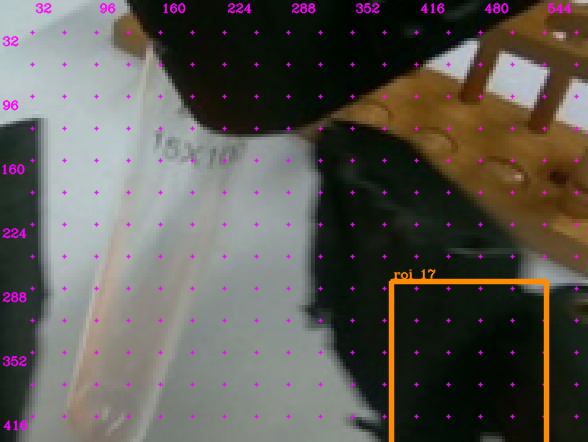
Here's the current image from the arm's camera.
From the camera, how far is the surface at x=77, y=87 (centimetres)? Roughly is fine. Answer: 36 cm
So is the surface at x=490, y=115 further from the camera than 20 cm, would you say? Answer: yes
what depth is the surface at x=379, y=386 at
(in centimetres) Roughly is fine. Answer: 9 cm
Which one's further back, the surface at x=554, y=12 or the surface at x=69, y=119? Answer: the surface at x=69, y=119
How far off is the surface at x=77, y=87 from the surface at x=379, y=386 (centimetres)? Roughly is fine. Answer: 31 cm
